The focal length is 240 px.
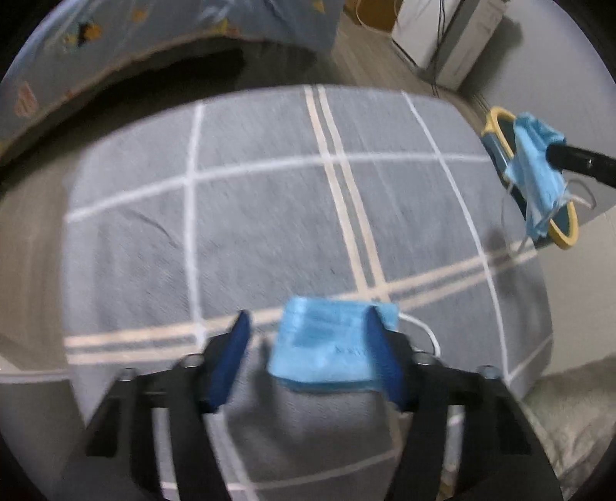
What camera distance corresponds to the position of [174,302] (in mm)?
141

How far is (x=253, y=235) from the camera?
0.16 m

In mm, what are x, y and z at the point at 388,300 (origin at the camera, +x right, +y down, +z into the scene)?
(58, 33, 162)

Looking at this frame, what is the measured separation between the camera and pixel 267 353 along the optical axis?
14.1 cm

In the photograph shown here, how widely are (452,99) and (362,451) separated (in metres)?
1.10

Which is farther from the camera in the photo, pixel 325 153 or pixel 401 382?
pixel 325 153

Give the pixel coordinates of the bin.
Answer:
(497,120)

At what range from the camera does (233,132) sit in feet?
0.62

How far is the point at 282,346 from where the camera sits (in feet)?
0.37

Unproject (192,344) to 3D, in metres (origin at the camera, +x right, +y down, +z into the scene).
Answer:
(-0.076, 0.059, 0.135)

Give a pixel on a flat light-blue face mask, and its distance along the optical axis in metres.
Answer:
(323, 347), 0.117 metres

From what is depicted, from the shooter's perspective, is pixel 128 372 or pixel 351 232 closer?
pixel 128 372

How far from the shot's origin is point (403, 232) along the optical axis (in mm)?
181

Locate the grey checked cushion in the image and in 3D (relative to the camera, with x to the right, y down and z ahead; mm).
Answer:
[270,231], at (-27, -16, 167)

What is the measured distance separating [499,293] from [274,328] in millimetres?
211

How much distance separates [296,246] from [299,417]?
0.12 meters

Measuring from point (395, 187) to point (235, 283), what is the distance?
0.15 meters

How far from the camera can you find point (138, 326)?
5.15 inches

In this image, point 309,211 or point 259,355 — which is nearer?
point 259,355

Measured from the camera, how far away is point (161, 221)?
6.18 inches
